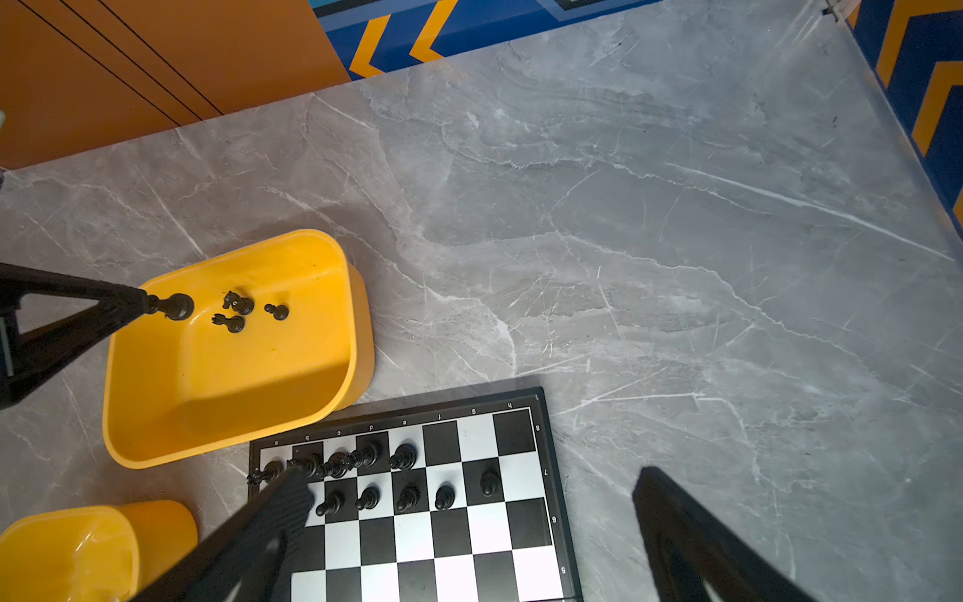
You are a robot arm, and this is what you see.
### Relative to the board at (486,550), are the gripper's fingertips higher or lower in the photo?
Higher

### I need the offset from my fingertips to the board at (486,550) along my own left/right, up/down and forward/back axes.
Right 1.5cm, then down 20.5cm, then forward 9.1cm

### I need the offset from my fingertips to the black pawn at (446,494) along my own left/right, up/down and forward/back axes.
Left 1.7cm, then down 17.5cm, then forward 11.5cm

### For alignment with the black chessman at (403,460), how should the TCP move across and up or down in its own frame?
Left 5.3cm, then down 15.4cm

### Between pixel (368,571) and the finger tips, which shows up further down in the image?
Pixel (368,571)

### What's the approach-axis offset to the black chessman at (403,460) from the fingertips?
12.9cm

